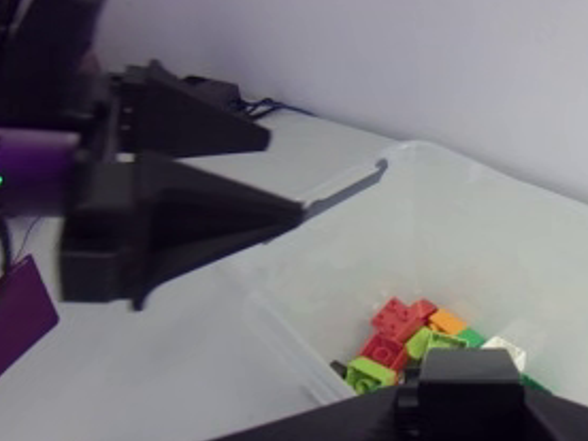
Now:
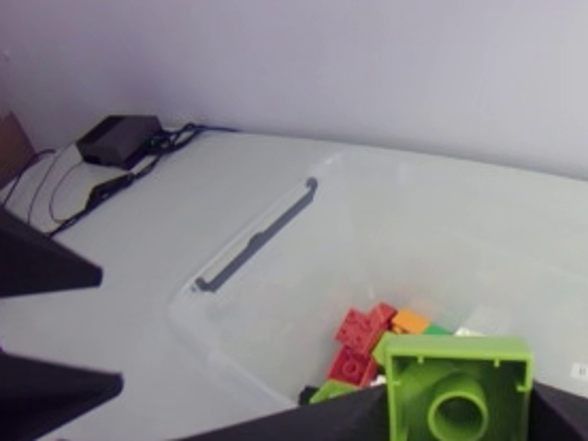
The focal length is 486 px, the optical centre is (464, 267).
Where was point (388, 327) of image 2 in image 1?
[425, 322]
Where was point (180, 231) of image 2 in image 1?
hidden
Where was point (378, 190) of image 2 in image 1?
[443, 186]
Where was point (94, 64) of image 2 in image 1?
[182, 22]
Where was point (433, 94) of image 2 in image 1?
[509, 112]
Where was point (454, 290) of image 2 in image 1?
[498, 297]
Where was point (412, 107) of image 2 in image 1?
[486, 121]
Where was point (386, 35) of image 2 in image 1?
[474, 46]
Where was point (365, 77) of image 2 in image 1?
[446, 84]
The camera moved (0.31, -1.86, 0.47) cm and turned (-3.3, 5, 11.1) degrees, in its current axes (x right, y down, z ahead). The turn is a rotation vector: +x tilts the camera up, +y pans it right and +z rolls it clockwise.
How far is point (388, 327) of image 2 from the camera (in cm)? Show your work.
In image 1: (425, 322)
Lens distortion: small
With the camera's turn undone = (425, 322) rotated by (3.3, -5, -11.1) degrees = (391, 305)
Parallax in y = 305 - 327 = -22 px
Pixels from centre = 305 - 267 = 38 px
Depth = (focal length · move down - pixels from centre · move ahead) / parallax = (486 · (-1.86) - 38 · 0.47) / (-22) = (-903.96 - 17.86) / (-22) = -921.82 / (-22) = 41.9 cm
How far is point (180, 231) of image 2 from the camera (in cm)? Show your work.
In image 1: hidden, so can't triangulate
Depth by eye ≈ 60.9 cm
